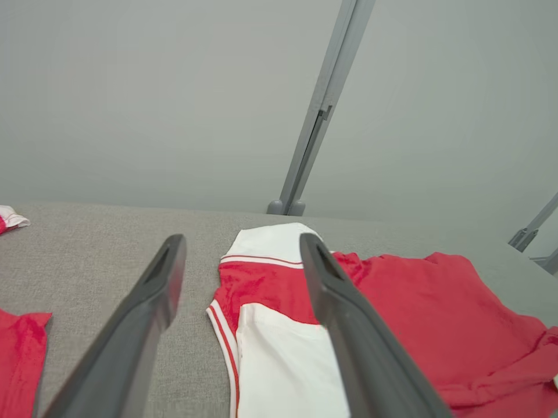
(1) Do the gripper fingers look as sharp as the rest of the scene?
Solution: No, they look blurrier
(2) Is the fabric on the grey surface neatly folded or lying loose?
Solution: Lying loose and rumpled
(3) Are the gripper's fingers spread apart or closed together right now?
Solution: The gripper is open, with a gap between its fingers.
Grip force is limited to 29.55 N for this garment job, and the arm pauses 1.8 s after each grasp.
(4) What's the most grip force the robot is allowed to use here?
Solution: 29.55 N
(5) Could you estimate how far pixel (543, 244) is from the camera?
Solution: 48.8 inches.
